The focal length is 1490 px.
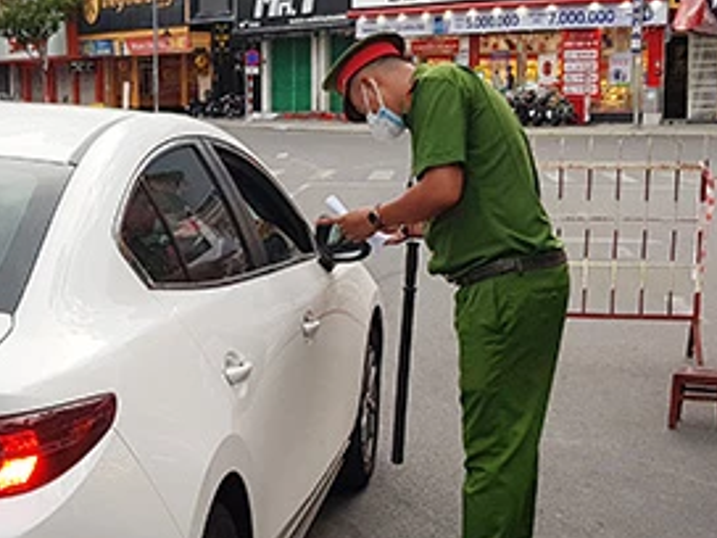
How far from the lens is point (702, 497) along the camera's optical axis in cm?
623

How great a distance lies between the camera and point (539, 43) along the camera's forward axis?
48.6 m

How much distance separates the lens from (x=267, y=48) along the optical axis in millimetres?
61045

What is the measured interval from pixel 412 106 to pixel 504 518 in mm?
1279

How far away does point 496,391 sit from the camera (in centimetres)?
450

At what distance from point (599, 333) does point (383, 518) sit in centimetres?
475

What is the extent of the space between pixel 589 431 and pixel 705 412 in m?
0.82

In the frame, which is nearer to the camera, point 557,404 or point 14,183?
point 14,183

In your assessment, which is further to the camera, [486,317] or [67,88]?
[67,88]

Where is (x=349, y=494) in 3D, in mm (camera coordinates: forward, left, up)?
(6089, 38, -927)

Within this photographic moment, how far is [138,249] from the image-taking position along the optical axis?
364 centimetres

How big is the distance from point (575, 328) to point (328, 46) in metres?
48.6

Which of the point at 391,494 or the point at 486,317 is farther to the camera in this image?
the point at 391,494

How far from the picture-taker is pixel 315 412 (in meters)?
4.73

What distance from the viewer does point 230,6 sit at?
62599 mm

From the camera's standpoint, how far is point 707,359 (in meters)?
9.33

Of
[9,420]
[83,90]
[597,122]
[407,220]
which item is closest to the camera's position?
[9,420]

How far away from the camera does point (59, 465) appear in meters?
2.78

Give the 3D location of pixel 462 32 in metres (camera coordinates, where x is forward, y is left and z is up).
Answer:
(50.59, -3.54, 7.98)

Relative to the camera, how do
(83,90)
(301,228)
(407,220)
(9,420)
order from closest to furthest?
(9,420)
(407,220)
(301,228)
(83,90)

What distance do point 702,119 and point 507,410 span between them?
1679 inches

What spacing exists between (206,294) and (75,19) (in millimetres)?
72458

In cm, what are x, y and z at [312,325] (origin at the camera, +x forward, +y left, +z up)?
(472, 15, -18)
